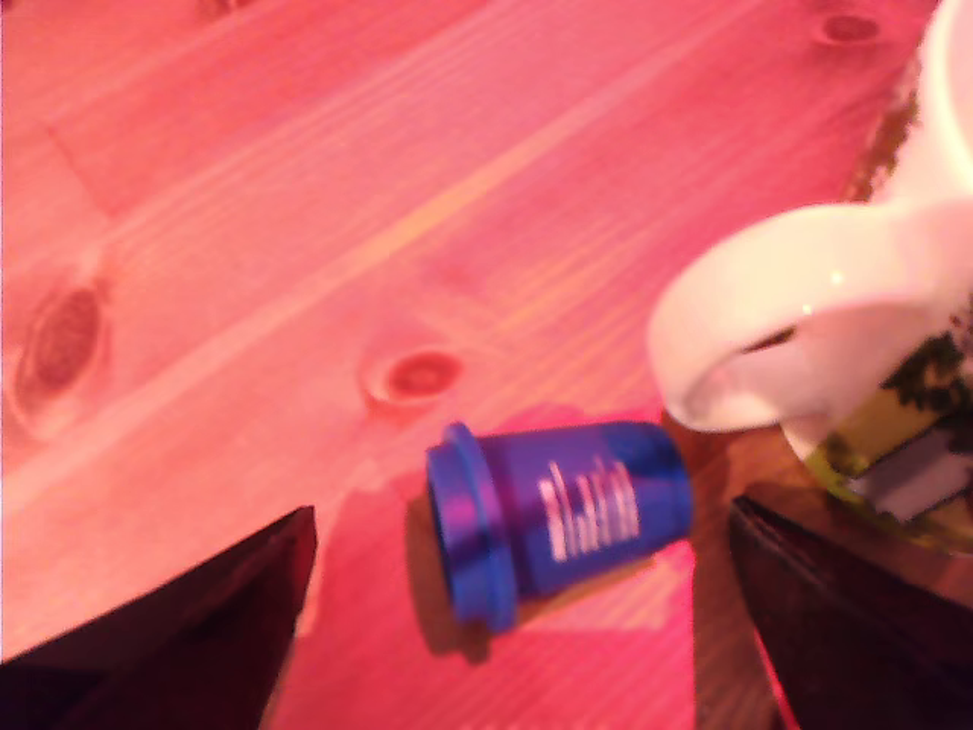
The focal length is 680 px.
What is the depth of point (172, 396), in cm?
15.5
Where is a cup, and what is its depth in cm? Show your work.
Position in the image: (541, 510)
Edge pixels: (438, 534), (689, 487)
Size in pixels = √((689 - 438)² + (534 - 487)²) = 255 px
True size ≈ 4.5 cm
Depth = focal length · true size / size in pixels = 680 · 4.5 / 255 = 12.0 cm
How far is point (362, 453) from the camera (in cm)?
14.8
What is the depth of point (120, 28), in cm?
20.4
